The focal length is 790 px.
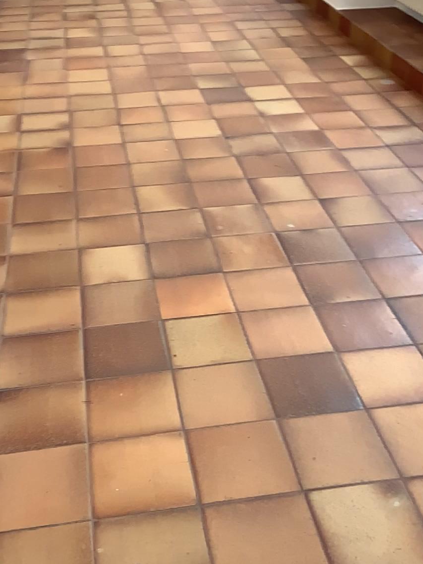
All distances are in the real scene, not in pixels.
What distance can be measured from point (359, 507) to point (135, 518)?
52 centimetres

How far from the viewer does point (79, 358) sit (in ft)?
7.82

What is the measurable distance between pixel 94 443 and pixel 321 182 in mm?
1774

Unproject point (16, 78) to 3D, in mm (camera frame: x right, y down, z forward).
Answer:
(-1169, -1219, 4648)

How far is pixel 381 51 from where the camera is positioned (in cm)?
490

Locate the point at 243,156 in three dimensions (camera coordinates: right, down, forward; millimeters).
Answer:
(151, -586, 3657)

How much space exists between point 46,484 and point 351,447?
0.77 meters

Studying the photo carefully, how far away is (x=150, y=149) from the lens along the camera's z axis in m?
3.74

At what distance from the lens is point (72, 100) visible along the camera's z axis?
4.33m

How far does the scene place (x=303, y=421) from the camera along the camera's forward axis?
215 cm

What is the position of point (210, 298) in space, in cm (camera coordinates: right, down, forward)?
(0, 5, 265)

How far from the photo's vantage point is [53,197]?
330 centimetres

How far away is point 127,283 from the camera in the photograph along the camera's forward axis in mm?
2726

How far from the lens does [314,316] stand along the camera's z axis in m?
2.56

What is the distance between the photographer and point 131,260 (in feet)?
9.36

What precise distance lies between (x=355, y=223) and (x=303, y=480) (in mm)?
1386

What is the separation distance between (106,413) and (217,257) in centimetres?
89
